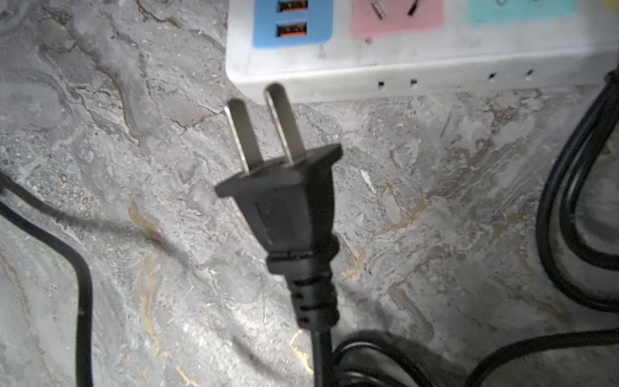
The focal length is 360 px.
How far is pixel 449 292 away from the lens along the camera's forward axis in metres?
0.146

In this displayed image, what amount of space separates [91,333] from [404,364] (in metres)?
0.163

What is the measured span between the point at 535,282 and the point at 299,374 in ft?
0.348

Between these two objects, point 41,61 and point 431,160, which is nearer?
point 431,160

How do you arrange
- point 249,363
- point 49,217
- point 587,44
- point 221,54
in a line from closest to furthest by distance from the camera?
point 587,44 < point 249,363 < point 221,54 < point 49,217

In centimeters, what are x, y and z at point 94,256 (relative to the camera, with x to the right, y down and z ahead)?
(-11.6, 3.2, 20.2)

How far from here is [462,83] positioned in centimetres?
14.2

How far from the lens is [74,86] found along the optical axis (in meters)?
0.221

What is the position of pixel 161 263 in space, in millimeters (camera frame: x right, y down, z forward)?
(-75, 34, 189)

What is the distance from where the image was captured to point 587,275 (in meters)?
0.133

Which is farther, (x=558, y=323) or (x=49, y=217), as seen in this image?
(x=49, y=217)

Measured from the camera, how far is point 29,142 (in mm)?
226

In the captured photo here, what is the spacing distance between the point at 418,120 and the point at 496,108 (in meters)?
0.032

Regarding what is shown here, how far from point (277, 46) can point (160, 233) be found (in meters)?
0.107

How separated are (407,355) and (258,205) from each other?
0.102m

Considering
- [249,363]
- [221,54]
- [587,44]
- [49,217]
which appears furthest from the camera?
[49,217]

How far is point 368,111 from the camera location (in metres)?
0.168

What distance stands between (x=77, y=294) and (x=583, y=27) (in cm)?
25.4

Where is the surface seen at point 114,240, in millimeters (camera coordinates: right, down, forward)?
(-104, 24, 199)

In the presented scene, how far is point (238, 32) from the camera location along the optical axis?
0.158 metres

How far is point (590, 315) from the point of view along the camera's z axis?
0.429ft

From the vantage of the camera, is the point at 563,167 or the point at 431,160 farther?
the point at 431,160

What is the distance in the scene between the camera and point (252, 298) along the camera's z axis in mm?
172
